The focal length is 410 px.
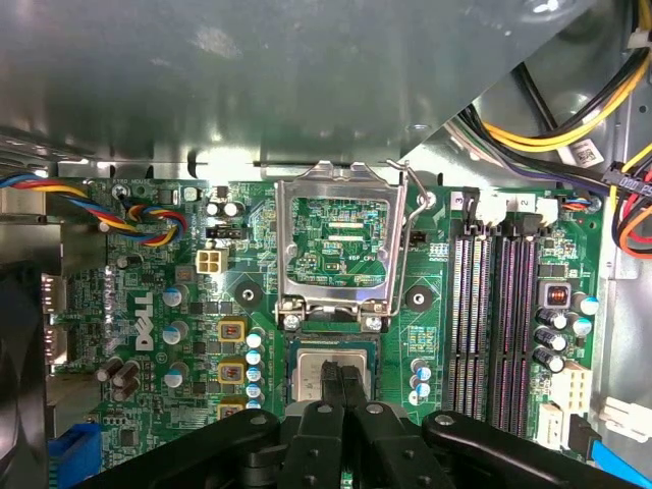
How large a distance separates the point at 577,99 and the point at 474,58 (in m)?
0.157

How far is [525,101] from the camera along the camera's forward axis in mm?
182

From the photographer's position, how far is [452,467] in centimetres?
10.0

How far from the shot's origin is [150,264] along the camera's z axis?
0.580ft

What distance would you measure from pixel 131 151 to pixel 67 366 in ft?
0.333

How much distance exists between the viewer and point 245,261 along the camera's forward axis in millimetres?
177

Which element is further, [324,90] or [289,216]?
[289,216]

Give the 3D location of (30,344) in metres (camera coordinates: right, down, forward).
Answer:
(-0.092, 0.029, 0.125)

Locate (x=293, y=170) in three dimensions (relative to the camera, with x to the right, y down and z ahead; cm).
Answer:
(-1.3, -3.6, 17.9)

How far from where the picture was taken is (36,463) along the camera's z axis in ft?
0.422

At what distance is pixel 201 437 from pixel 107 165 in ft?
0.447

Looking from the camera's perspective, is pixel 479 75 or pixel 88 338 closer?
pixel 479 75

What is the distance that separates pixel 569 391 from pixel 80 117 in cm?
20.7

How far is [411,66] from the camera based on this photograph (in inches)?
2.54

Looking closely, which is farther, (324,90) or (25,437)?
(25,437)

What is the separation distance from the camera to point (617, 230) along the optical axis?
0.154 m

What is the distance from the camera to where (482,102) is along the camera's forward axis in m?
0.182

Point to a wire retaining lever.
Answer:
(405, 251)

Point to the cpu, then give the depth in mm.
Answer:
(308, 376), 173 mm
